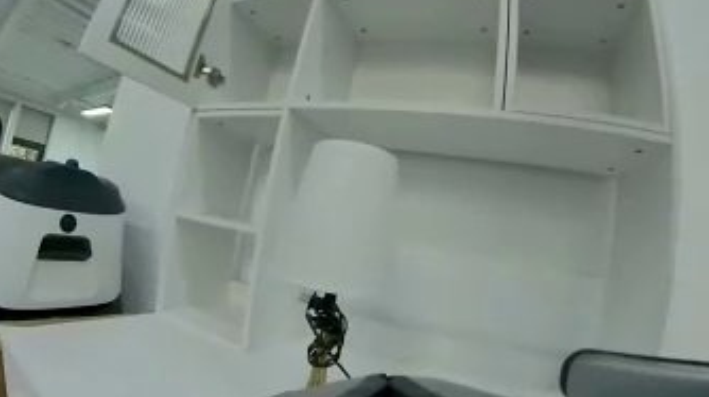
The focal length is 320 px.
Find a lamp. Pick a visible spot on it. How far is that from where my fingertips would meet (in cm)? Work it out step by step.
Where the fingertips would meet: at (406, 362), depth ≈ 11.0 cm
Lamp: at (336, 251), depth ≈ 34.0 cm
Ahead = object depth − fingertip depth = 34.0 − 11.0 = 23.0 cm
Right of the fingertips ≈ -5.9 cm
Down from the fingertips ≈ -1.4 cm
Straight-line distance = √(ahead² + right² + down²) = √(23.0² + (-5.9)² + (-1.4)²) = 23.8 cm
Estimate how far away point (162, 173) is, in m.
1.121
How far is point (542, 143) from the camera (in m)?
0.548
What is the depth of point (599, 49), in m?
0.635
